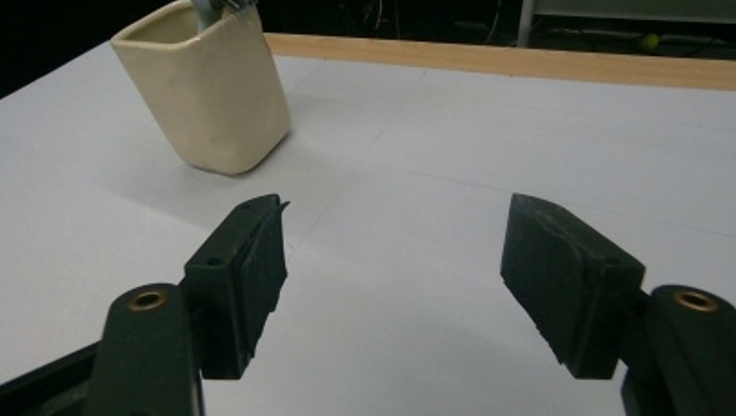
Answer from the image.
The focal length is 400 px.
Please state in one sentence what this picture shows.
The picture shows two dark gripper fingers held open above a pale tabletop, with a cup-like container holding something grey standing near the back left.
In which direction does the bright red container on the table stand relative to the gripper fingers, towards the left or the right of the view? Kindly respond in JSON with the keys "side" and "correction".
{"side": "left", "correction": "The container is cream or beige, not bright red."}
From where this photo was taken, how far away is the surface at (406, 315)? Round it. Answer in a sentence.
It's about 8in away.
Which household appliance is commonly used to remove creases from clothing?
An iron
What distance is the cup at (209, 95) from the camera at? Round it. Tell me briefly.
Looks like 10in.
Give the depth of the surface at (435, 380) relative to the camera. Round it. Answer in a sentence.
The depth is 7in.
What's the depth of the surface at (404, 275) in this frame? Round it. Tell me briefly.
9in from the camera.
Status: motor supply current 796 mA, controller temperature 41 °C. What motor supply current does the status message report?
796 mA
